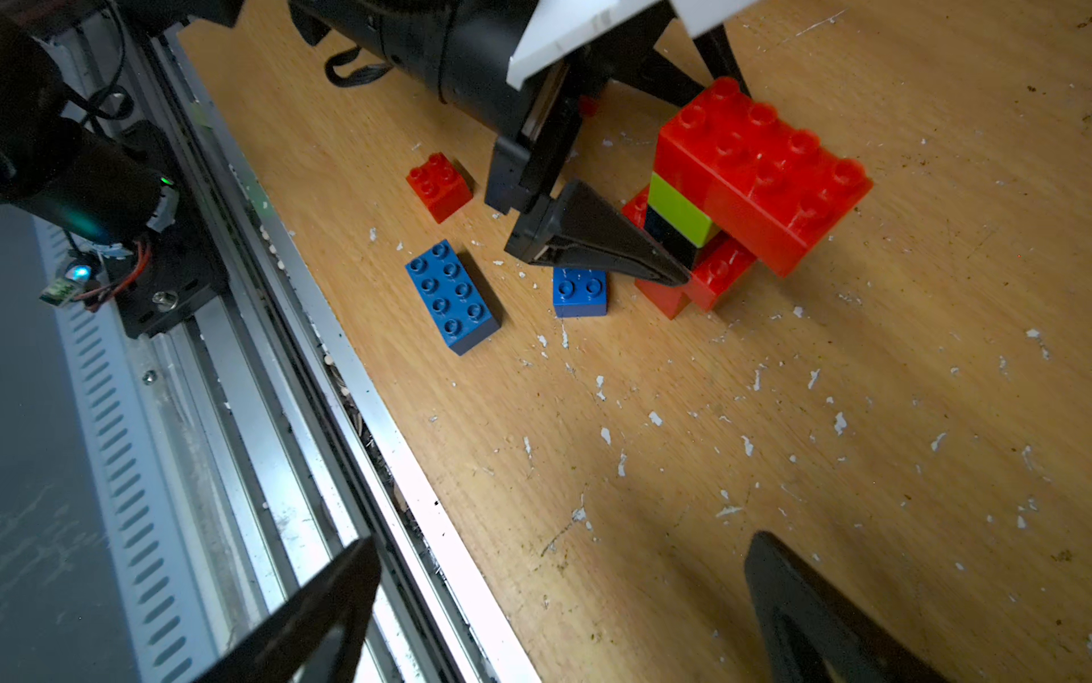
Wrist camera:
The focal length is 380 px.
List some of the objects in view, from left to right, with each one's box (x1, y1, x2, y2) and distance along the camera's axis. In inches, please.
1. blue toy brick: [406, 240, 500, 356]; 9.1 in
2. blue toy brick: [553, 268, 607, 318]; 8.9 in

